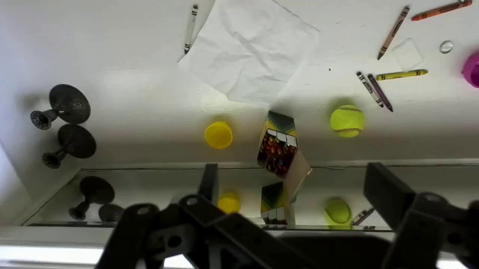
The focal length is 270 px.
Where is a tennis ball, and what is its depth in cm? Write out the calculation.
Location: (347, 121)
Edges: (347, 105), (347, 137)
Size in the image = 137 - 105 = 32 px
True size: about 6.2 cm
Distance = focal length * true size / size in the image = 270 * 6.2 / 32 = 52.3 cm
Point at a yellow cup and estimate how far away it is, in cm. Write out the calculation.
Location: (218, 135)
Edges: (204, 135), (232, 135)
Size in the image = 232 - 204 = 28 px
True size: about 6.1 cm
Distance = focal length * true size / size in the image = 270 * 6.1 / 28 = 58.8 cm
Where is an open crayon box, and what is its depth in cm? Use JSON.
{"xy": [278, 147], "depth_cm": 49.7}
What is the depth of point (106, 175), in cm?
70.9
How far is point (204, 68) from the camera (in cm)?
54.9
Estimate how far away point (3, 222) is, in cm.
58.2
